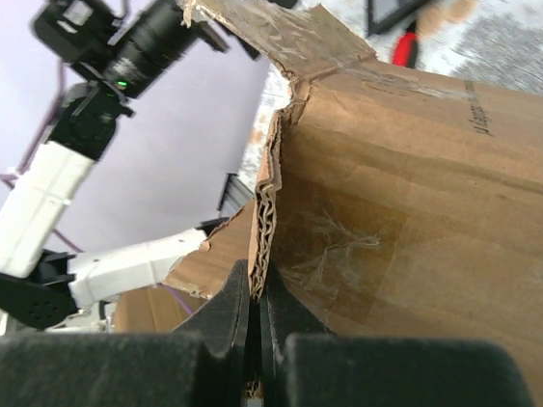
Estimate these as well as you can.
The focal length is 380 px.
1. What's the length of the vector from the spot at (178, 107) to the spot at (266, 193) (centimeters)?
72.6 centimeters
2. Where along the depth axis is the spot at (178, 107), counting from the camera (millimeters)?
779 millimeters
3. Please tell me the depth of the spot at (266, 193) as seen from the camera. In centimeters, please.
10.5 centimeters
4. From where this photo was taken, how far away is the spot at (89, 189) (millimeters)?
760 millimeters
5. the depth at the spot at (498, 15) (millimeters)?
382 millimeters
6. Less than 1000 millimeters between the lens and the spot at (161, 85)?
yep
